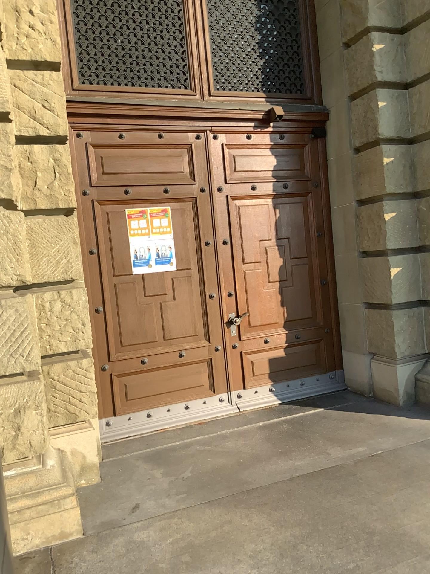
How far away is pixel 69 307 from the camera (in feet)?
11.2

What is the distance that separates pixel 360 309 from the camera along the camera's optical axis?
4816 millimetres

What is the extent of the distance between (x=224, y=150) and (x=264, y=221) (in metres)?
0.81

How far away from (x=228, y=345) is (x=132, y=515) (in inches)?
82.4

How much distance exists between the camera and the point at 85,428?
3430mm

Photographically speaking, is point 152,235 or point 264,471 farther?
point 152,235

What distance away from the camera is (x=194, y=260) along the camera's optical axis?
15.2ft

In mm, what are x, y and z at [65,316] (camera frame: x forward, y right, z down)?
(3377, -1057, 251)

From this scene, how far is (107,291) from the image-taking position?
4.32m

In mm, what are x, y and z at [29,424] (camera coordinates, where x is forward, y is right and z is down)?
(2832, -1100, 850)

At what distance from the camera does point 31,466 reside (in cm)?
283

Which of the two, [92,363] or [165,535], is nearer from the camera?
[165,535]

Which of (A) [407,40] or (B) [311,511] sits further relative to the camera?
(A) [407,40]

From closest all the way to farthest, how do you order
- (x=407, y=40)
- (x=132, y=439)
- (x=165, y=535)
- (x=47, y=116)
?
(x=165, y=535)
(x=47, y=116)
(x=132, y=439)
(x=407, y=40)

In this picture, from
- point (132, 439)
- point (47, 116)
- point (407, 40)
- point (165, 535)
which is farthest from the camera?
point (407, 40)

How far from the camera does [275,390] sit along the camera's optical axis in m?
4.91

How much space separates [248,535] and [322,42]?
4.62 meters

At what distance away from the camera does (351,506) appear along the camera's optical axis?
2.82m

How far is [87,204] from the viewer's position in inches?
166

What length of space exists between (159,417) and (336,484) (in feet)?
6.16

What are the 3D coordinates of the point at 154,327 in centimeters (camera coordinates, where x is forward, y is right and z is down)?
(450, -56, 44)

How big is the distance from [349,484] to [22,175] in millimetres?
2866

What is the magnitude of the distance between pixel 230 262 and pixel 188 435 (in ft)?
5.50
